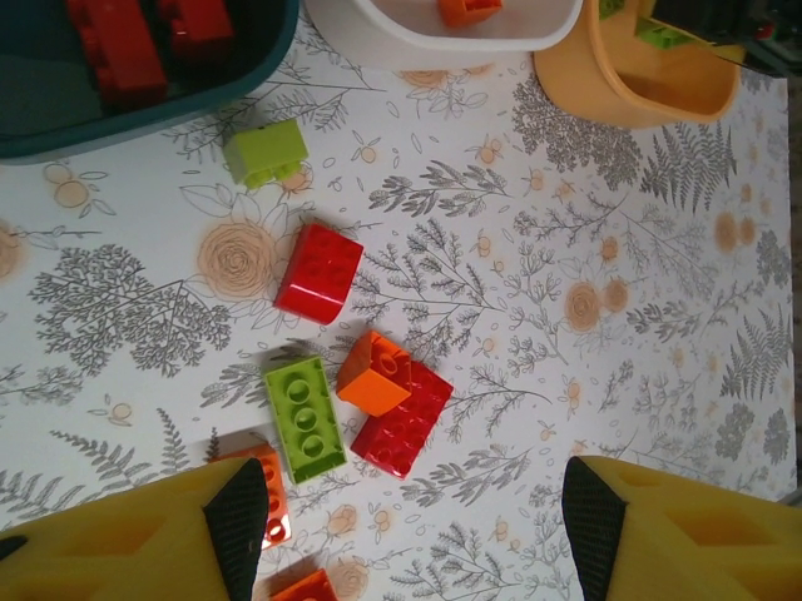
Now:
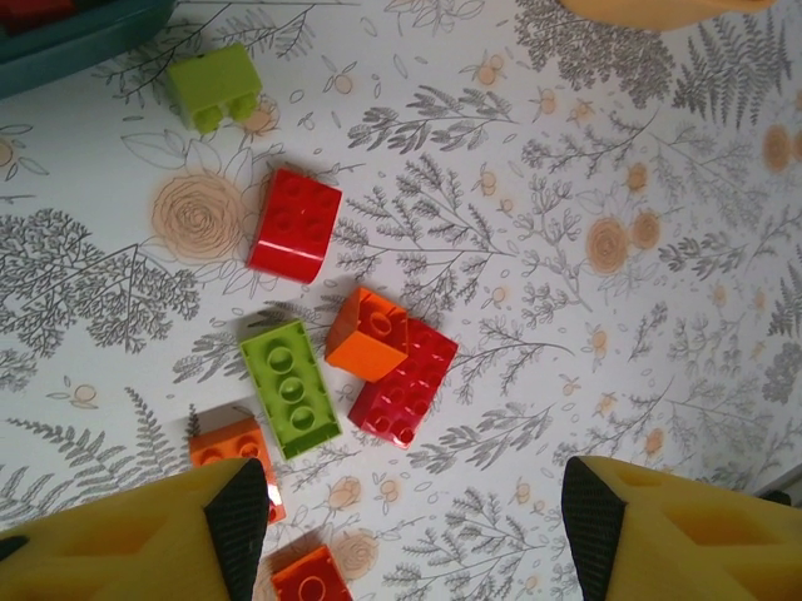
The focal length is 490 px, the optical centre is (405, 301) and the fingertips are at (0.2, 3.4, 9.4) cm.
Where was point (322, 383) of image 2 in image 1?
[333, 415]
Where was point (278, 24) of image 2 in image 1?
[319, 102]
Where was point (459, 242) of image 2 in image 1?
[456, 296]
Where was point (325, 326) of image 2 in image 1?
[337, 363]
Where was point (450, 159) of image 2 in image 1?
[453, 224]
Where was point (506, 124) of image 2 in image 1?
[502, 197]
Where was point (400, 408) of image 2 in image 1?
[400, 441]
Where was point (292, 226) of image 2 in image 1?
[320, 272]
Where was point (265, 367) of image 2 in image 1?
[284, 397]
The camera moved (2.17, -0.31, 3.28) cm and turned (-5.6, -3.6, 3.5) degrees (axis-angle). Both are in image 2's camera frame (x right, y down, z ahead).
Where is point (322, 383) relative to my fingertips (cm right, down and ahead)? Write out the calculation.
In image 1: (333, 415)
Lens distortion: small
Without the rotation = (333, 415) rotated by (5.6, 3.6, -3.5) degrees = (371, 368)
Parallax in x = 371 − 322 = 49 px
Pixels from centre = 371 − 405 = -34 px
Depth = (focal length × move right − pixels from centre × move ahead) ÷ parallax = (490 × 2.17 − (-34) × 3.28) ÷ 49 = (1063.3 − (-111.52)) ÷ 49 = 1174.82 ÷ 49 = 24.0 cm
Right of the camera = (x − centre x) × depth ÷ focal length = (322 − 405) × 24.0 ÷ 490 = -4.1 cm
Down from the camera = (y − centre y) × depth ÷ focal length = (383 − 301) × 24.0 ÷ 490 = 4.0 cm
Offset = (right, down, depth) − fingertips = (-4.1, 4.0, 24.0) − (0.2, 3.4, 9.4) = (-4.3, 0.6, 14.6) cm
Would the fingertips close on that exact spot? no
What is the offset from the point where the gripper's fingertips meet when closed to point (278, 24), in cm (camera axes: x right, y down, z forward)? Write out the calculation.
In image 1: (319, 102)
Lens distortion: small
Without the rotation = (319, 102) rotated by (5.6, 3.6, -3.5) degrees = (333, 51)
Parallax in x = 333 − 278 = 55 px
Pixels from centre = 333 − 405 = -72 px
Depth = (focal length × move right − pixels from centre × move ahead) ÷ parallax = (490 × 2.17 − (-72) × 3.28) ÷ 55 = (1063.3 − (-236.16)) ÷ 55 = 1299.46 ÷ 55 = 23.6 cm
Right of the camera ≈ -6.2 cm
Down from the camera ≈ -13.5 cm
Offset = (right, down, depth) − fingertips = (-6.2, -13.5, 23.6) − (0.2, 3.4, 9.4) = (-6.4, -16.9, 14.2) cm
Would the fingertips close on that exact spot? no
